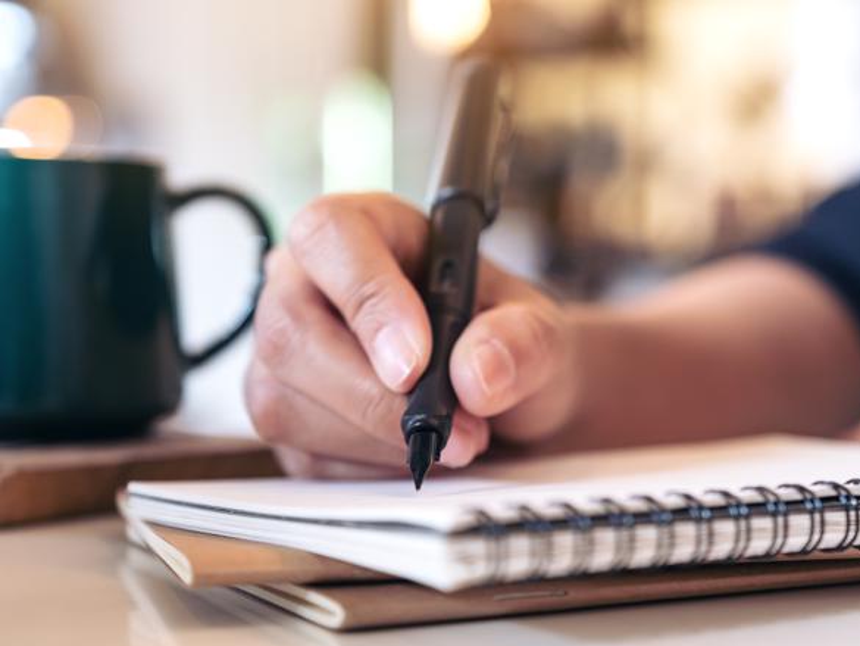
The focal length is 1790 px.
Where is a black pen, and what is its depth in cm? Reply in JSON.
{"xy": [454, 245], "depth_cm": 51.2}
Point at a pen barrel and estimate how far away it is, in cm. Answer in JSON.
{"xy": [446, 311], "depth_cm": 49.2}
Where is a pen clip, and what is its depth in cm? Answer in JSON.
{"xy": [500, 159], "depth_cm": 55.7}
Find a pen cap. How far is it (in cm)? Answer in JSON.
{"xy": [472, 136], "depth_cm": 54.1}
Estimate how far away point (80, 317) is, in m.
0.575
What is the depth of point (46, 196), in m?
0.576
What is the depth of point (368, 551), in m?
0.400
